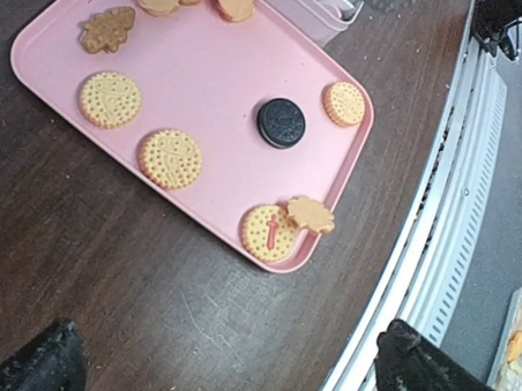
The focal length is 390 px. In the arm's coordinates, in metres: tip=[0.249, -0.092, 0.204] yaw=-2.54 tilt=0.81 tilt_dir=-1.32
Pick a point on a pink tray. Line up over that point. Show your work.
Pink tray: at (206, 72)
Where the gripper would land: (140, 294)
Offset right in the picture ≈ 0.046 m
Offset up in the picture ≈ 0.190 m
Picture right, in the arm's axes = (cos(yaw), sin(yaw)) = (cos(-2.54), sin(-2.54)) = (-0.824, -0.566)
Picture up, in the arm's axes = (-sin(yaw), cos(yaw)) = (0.566, -0.824)
Move = offset right * picture right + offset up * picture up = 0.046 * (-0.824, -0.566) + 0.190 * (0.566, -0.824) = (0.070, -0.183) m
Goal = tip + move = (0.249, -0.092) + (0.070, -0.183) = (0.319, -0.275) m
Distance to move = sqrt(0.070^2 + (-0.183)^2) = 0.196 m
Lined up before the move (within 0.02 m)? 0.196 >= 0.02, so no
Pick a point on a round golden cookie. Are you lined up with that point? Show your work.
Round golden cookie: at (110, 100)
Where the gripper would land: (140, 294)
Offset right in the picture ≈ -0.034 m
Offset up in the picture ≈ 0.146 m
Picture right, in the arm's axes = (cos(yaw), sin(yaw)) = (cos(-2.54), sin(-2.54)) = (-0.824, -0.566)
Picture up, in the arm's axes = (-sin(yaw), cos(yaw)) = (0.566, -0.824)
Move = offset right * picture right + offset up * picture up = -0.034 * (-0.824, -0.566) + 0.146 * (0.566, -0.824) = (0.111, -0.101) m
Goal = tip + move = (0.249, -0.092) + (0.111, -0.101) = (0.360, -0.193) m
Distance to move = sqrt(0.111^2 + (-0.101)^2) = 0.150 m
Lined up (within 0.02 m)? 0.150 >= 0.02, so no
